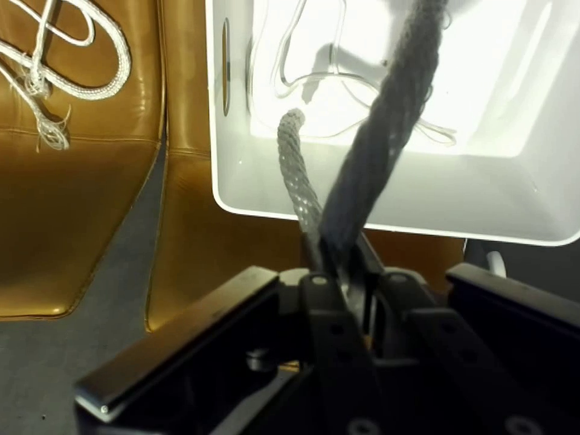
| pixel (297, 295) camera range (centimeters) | 13 |
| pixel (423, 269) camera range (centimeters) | 54 |
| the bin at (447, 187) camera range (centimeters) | 55 |
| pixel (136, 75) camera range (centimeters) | 55 |
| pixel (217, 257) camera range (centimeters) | 52 |
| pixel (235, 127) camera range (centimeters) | 52 |
